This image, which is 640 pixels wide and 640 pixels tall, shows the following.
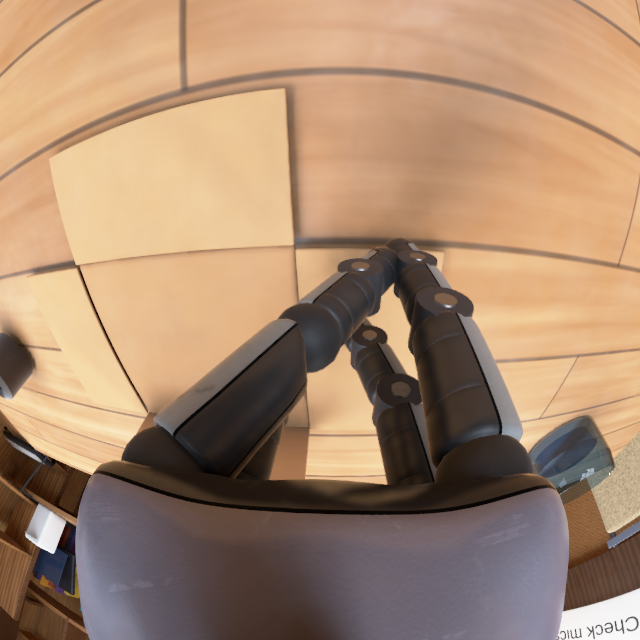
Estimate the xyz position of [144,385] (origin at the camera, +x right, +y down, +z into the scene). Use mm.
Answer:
(-173, 65, 251)

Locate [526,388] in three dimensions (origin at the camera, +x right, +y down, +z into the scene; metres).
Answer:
(0.207, 0.069, 0.241)

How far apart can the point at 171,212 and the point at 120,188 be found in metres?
0.042

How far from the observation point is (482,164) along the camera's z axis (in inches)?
5.40

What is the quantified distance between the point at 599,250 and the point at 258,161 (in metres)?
0.257

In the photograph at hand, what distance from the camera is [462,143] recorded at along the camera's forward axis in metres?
0.132

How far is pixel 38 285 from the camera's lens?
18.6 centimetres

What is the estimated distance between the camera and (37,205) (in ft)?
0.498

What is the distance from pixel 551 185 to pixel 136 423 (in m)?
0.473

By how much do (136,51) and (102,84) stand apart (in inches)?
1.27

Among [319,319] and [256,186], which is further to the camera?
[256,186]

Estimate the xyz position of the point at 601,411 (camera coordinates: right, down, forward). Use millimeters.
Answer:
(408, 133, 274)

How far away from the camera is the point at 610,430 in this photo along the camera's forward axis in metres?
0.310

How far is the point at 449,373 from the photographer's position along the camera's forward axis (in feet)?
0.187

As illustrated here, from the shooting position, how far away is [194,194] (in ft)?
0.488

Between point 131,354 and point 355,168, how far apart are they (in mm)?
236

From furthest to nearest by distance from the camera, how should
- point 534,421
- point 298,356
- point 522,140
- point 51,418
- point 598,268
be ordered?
point 51,418
point 534,421
point 598,268
point 522,140
point 298,356

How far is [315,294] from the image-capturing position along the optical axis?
0.085 m

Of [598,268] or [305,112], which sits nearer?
[305,112]

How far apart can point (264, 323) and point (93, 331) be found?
16.8 cm

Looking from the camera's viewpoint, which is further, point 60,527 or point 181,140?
point 60,527

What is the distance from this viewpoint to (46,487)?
1.334 meters

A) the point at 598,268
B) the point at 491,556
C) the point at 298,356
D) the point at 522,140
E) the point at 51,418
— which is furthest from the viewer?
the point at 51,418
